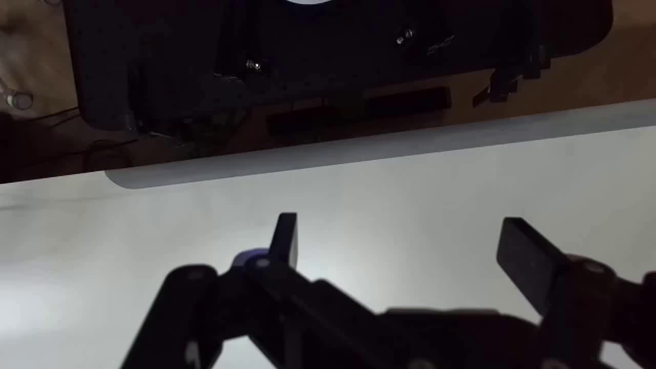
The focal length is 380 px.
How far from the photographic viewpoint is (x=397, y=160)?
52.3cm

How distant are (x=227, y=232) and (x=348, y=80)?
0.28 meters

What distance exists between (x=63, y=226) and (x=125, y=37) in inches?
12.34

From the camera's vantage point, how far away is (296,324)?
0.306ft

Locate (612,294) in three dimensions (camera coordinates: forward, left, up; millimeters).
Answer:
(100, -75, -29)

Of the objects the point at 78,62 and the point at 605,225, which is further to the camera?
the point at 78,62

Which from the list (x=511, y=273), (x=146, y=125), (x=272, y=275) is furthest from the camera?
(x=146, y=125)

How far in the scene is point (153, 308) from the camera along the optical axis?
0.307 feet

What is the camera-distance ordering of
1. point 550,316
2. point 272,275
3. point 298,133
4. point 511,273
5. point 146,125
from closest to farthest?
point 550,316
point 272,275
point 511,273
point 146,125
point 298,133

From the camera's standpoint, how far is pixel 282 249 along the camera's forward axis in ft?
0.42

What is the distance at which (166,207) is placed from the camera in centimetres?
57.4

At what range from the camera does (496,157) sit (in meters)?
0.51

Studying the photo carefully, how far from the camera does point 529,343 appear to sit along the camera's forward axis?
78 millimetres

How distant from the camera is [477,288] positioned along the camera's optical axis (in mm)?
518

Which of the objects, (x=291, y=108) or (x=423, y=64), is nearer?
(x=423, y=64)

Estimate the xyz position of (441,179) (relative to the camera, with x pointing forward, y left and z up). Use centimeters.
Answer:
(51.7, -15.3, 0.9)

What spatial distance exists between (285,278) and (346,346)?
0.112ft

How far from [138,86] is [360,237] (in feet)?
1.31

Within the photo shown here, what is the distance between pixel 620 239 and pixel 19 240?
89.3cm

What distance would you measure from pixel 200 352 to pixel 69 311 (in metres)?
0.66

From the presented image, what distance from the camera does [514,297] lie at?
1.680 feet

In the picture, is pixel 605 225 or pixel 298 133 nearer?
pixel 605 225

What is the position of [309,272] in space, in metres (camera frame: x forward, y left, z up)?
(0.548, 0.030, -0.126)
